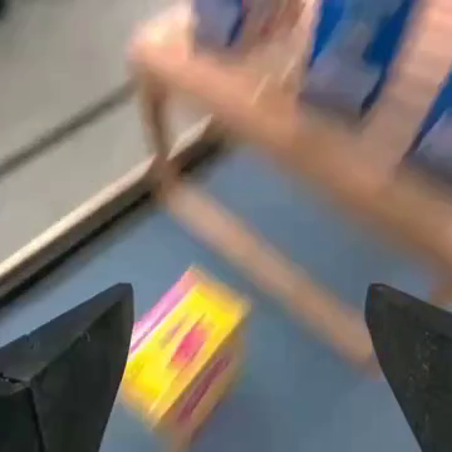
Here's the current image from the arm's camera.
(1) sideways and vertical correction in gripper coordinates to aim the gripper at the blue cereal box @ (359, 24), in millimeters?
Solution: Move the gripper 54 millimeters to the right and 80 millimeters up.
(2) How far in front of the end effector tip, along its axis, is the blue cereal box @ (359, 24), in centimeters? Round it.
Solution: Estimated 10 centimeters.
